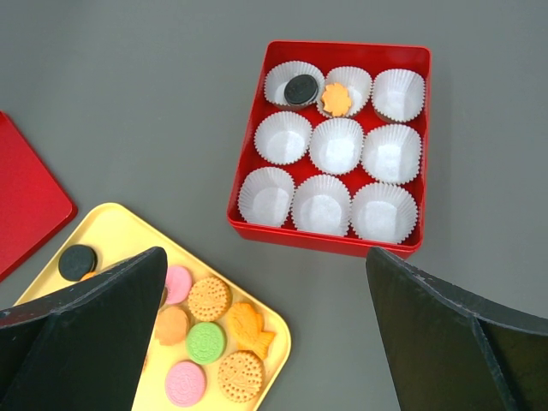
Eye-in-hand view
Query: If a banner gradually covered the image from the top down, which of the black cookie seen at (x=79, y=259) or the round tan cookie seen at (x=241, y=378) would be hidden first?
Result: the black cookie
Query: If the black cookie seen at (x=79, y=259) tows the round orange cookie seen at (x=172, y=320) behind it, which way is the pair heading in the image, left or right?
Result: left
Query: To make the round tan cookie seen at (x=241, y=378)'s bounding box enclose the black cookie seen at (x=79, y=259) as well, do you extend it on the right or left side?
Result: left
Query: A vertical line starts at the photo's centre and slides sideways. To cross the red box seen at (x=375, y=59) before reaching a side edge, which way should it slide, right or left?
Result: right
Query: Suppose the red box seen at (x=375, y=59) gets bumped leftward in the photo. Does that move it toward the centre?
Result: yes
